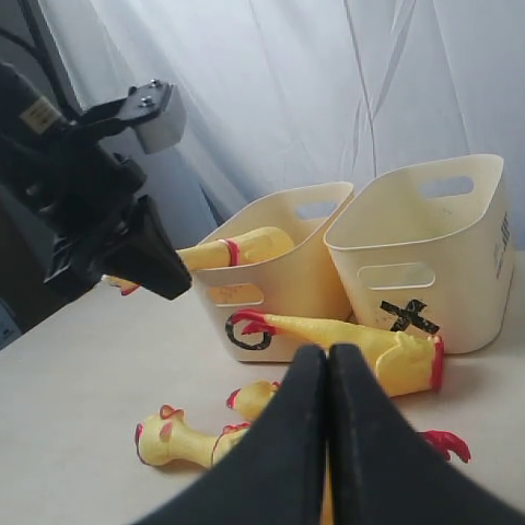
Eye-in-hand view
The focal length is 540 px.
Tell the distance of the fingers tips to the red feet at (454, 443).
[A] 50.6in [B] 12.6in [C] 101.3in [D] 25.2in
[B] 12.6in
